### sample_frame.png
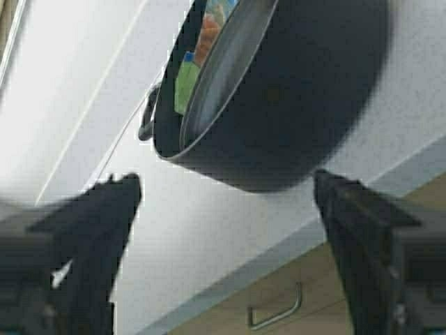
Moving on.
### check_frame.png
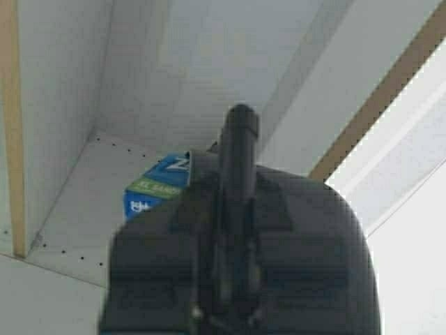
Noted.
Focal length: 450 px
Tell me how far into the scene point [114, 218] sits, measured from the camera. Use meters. 0.742 m
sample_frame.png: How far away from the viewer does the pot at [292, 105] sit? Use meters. 0.274 m
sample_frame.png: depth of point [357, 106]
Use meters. 0.284 m
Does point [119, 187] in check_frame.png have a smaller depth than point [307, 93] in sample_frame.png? no
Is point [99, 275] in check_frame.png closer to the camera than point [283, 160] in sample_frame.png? no
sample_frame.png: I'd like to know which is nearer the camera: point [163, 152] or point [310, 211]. point [310, 211]
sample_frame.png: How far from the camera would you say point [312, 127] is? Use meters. 0.286 m
